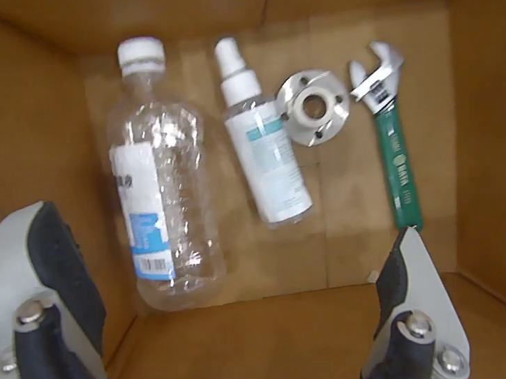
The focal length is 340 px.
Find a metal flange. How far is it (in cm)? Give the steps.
Location: (313, 107)
Edges: (303, 70), (327, 140)
Size in pixels = √((327 - 303)² + (140 - 70)²) = 74 px
Real size ≈ 5.6 cm
Distance = focal length × real size / size in pixels = 340 × 5.6 / 74 = 25.7 cm
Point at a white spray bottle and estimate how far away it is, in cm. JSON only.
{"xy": [262, 141], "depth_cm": 23.5}
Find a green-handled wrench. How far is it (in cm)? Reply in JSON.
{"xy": [392, 149], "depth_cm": 26.0}
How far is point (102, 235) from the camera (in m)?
0.257
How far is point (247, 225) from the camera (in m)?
0.284
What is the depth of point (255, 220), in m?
0.283
